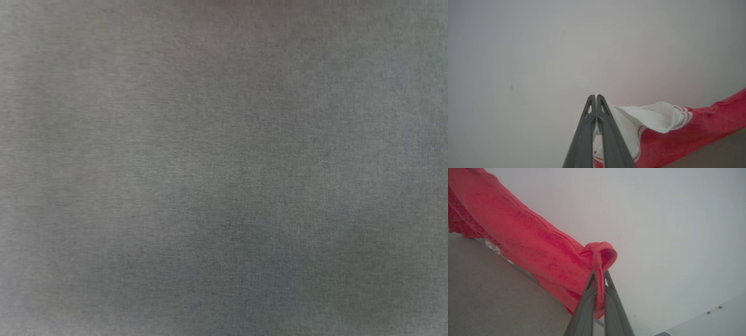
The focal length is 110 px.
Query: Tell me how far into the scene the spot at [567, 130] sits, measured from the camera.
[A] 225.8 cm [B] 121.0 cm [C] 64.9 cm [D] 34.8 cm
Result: [D]
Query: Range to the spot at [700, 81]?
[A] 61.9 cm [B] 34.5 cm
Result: [B]
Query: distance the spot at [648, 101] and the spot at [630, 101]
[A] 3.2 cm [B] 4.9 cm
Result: [B]
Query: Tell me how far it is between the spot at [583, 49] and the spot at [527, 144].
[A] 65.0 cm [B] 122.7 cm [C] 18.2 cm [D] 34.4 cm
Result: [D]
